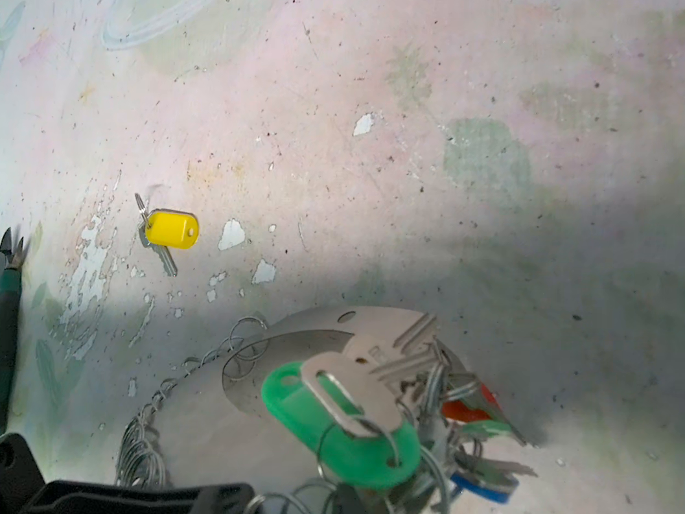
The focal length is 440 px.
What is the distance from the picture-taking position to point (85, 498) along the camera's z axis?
12.0cm

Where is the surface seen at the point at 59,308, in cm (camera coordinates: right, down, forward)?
(-24.0, 4.1, 33.9)

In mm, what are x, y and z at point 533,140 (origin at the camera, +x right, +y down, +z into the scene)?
(79, -46, 203)

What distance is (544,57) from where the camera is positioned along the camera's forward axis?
20.7 centimetres

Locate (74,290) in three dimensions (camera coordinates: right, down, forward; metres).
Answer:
(-0.223, 0.026, 0.333)

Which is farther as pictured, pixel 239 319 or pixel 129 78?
pixel 129 78

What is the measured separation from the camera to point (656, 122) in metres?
0.186

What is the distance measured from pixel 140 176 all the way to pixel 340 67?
0.564ft

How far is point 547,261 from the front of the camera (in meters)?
0.193

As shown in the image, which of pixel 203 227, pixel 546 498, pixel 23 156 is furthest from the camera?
pixel 23 156

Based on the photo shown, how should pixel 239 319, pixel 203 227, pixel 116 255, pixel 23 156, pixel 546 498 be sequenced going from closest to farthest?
pixel 546 498
pixel 239 319
pixel 203 227
pixel 116 255
pixel 23 156

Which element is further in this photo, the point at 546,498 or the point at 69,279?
the point at 69,279

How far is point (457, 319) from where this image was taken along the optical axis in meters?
0.204

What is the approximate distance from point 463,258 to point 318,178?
8.7cm

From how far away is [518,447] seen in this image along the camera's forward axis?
0.187 m

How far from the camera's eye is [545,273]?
193 millimetres

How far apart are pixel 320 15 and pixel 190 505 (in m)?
0.250

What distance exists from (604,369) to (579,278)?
0.107ft

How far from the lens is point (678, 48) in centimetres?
18.7

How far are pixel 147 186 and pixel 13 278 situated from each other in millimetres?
183

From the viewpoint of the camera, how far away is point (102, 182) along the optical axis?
0.338 m

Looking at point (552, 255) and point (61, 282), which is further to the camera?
point (61, 282)

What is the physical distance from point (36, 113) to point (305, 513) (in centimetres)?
47.4
